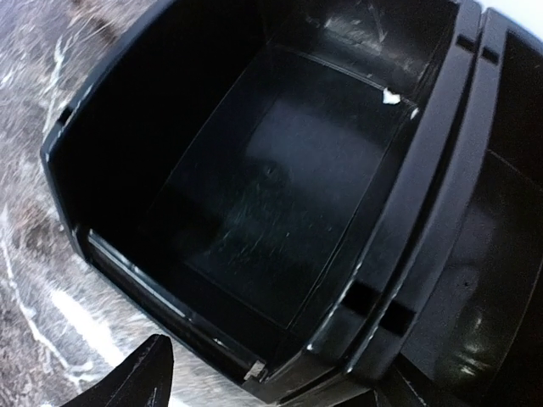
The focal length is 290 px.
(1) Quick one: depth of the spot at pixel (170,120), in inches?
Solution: 5.3 inches.
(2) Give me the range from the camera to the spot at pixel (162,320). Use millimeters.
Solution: 105 millimeters.
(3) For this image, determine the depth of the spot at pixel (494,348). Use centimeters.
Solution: 11.0 centimeters.
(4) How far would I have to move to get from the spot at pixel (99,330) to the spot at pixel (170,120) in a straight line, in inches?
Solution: 5.1 inches.
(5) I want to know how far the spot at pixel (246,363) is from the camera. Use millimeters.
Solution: 87 millimeters.
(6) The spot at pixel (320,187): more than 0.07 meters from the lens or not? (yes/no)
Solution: Yes.
